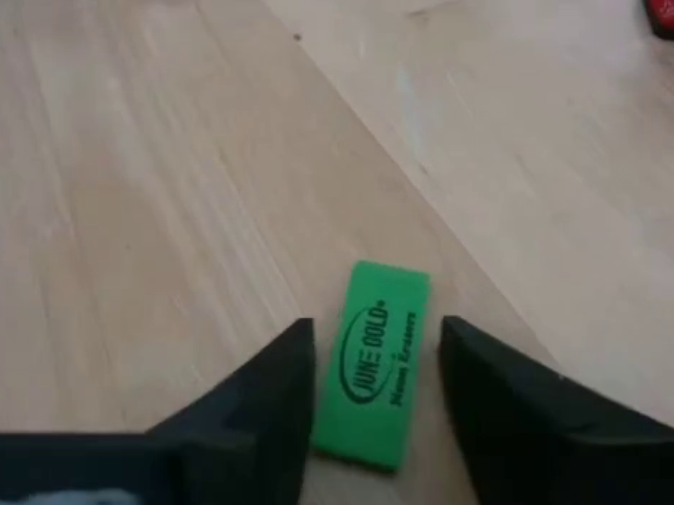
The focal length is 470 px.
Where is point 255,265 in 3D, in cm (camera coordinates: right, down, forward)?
(-2.0, 0.3, 11.2)

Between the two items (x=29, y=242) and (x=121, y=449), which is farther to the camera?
(x=29, y=242)

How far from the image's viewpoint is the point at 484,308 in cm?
10.9

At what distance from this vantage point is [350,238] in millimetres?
117

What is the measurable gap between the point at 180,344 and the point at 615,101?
0.482 ft

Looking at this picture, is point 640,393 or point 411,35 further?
point 411,35

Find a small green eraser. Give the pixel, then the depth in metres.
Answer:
(375,357), 0.097 metres

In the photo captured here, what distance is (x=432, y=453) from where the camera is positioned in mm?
92

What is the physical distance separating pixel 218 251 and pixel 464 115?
0.084 meters

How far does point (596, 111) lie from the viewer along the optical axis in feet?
0.474

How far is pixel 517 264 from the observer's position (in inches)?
4.53

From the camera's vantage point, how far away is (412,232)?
4.67 inches

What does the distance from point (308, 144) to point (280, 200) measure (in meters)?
0.021

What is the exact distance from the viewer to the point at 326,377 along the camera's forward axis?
3.91 inches

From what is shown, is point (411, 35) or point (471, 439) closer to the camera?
point (471, 439)

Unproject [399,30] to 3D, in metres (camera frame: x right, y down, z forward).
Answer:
(0.022, -0.077, 0.162)

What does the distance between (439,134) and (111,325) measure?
0.332 ft

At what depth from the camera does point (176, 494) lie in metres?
0.036
